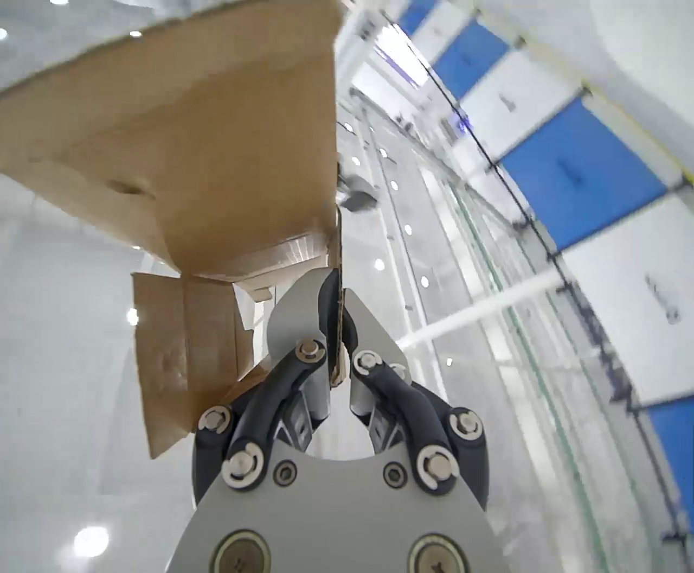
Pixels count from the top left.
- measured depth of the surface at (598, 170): 2.22m
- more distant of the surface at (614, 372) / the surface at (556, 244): The surface at (614, 372)
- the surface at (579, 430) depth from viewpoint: 4.20m
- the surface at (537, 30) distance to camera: 2.43m
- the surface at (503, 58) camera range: 3.20m
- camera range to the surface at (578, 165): 2.37m
